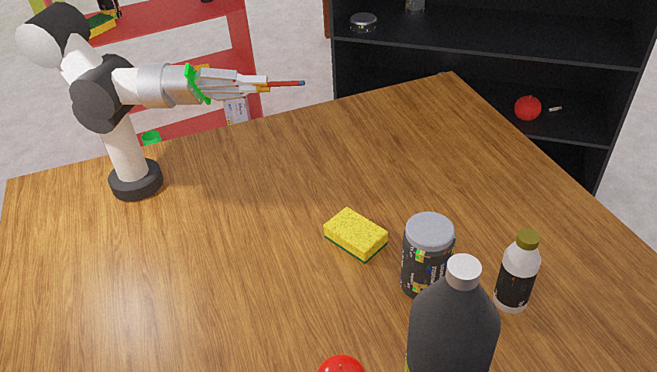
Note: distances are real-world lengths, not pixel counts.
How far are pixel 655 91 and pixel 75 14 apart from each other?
2339mm

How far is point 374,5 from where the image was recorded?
1.804 m

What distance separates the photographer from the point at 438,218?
0.757 m

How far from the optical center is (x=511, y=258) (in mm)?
723

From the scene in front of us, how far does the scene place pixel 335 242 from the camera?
90.1 cm

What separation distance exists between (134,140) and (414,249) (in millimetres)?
560

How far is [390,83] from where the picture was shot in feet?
6.296

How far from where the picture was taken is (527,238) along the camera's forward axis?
0.704m

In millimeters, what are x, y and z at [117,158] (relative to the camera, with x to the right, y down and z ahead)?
(-391, -51, 968)

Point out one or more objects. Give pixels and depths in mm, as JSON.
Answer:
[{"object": "pencil", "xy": [284, 84], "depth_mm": 812}, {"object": "bottle", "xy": [517, 272], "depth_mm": 723}, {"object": "jar", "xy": [425, 251], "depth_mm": 731}]

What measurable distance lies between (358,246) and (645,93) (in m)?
2.008

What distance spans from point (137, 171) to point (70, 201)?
0.155 meters

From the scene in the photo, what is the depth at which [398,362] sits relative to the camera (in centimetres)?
73.4

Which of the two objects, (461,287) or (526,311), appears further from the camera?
(526,311)

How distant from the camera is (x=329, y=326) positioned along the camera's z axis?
78.3 cm

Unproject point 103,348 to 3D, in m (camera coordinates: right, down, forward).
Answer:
(-0.334, 0.241, 0.776)

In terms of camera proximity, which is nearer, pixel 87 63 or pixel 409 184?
pixel 87 63
